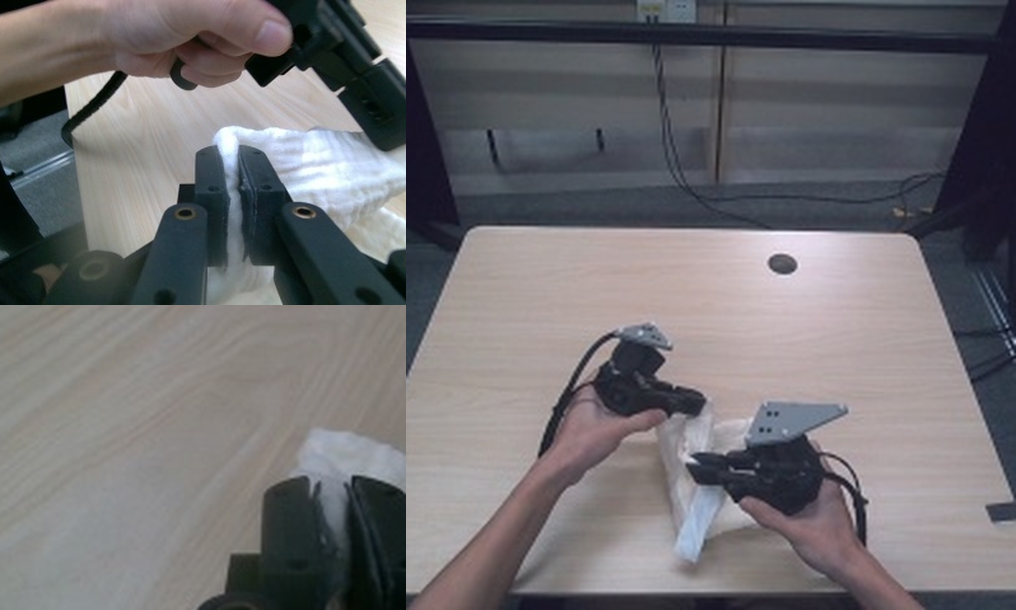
Tell me the distance from the viewpoint to the tabletop at (50, 373).
20.5 cm

Quick check: how far is the spot at (329, 334) from the tabletop at (50, 373)?
11.9 cm

What is the distance between the camera and the spot at (88, 587)?
16.7 cm

